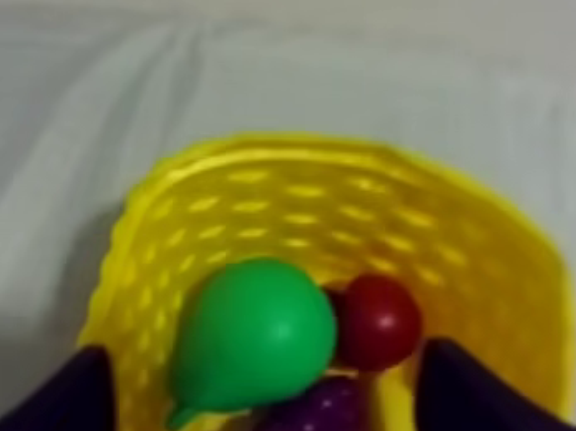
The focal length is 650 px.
Query: From where this photo was taken, how far away is the green pear, in inches?
Result: 11.4
Query: Can you estimate how far the small red fruit seen at x=379, y=320 is from the spot at pixel x=173, y=214, in inches?
Result: 4.5
Query: What is the Euclidean distance between the spot at pixel x=27, y=0 and the spot at pixel x=108, y=282, in inches?
Result: 12.1
